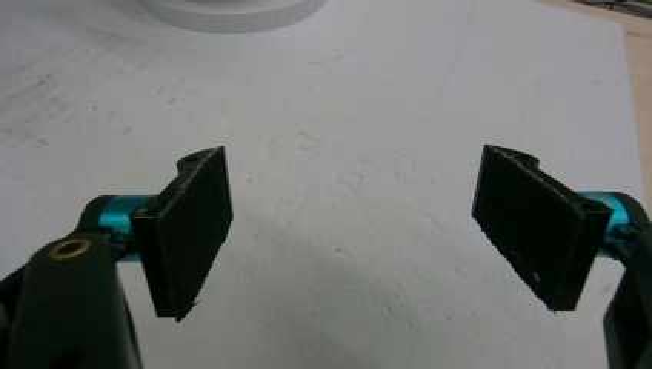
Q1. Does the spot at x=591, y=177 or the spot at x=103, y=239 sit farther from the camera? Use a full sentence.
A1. Comparing the spot at x=591, y=177 with the spot at x=103, y=239, the object at greater depth is the spot at x=591, y=177.

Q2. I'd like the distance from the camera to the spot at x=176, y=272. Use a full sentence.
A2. The picture puts the spot at x=176, y=272 at a depth of 7.4 centimetres.

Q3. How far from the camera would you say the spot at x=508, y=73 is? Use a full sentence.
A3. The range from the camera to the spot at x=508, y=73 is 23.8 centimetres.

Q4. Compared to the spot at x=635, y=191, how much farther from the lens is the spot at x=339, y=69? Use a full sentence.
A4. Relative to the camera, the spot at x=339, y=69 is deeper than the spot at x=635, y=191 by 5.5 centimetres.

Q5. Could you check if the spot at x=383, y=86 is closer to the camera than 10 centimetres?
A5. No.

